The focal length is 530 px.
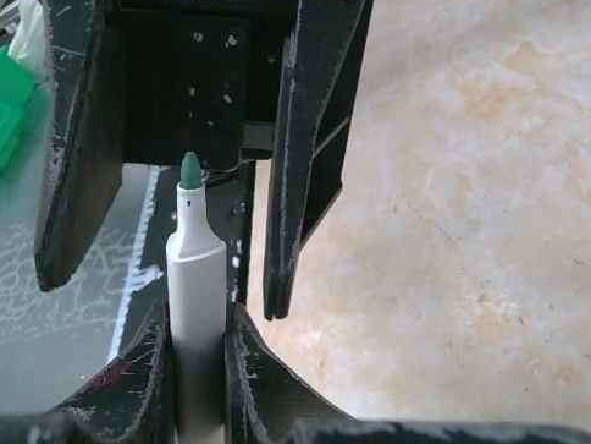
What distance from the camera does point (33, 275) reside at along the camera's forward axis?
57.6cm

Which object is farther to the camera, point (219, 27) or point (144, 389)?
point (219, 27)

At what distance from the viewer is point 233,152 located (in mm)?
177

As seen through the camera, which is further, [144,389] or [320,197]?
[320,197]

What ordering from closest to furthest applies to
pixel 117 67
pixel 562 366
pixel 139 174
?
pixel 117 67 < pixel 562 366 < pixel 139 174

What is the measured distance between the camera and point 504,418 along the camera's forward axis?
0.308 m

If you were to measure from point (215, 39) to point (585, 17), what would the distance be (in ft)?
1.303

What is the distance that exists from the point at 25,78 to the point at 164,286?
0.618 m

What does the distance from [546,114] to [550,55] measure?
62mm

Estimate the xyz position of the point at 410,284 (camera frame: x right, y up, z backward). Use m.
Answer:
(0.078, -0.043, -0.380)

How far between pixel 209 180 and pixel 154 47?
37.5 centimetres

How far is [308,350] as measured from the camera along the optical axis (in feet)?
1.256

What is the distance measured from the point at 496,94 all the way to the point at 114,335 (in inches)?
15.08

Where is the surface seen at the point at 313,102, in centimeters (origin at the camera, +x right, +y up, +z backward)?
(0.4, 2.8, -12.5)

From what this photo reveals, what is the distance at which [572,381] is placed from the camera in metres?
0.306

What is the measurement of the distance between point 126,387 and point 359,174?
39.2cm

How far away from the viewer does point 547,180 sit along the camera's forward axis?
38.3 centimetres

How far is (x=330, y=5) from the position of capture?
13.2cm

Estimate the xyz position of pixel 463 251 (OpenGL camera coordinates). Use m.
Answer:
(0.112, -0.020, -0.378)

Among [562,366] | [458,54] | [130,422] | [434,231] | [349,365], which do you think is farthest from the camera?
[458,54]

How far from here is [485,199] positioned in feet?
1.296

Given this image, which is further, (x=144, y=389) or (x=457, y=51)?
(x=457, y=51)

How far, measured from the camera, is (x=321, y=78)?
0.127 m
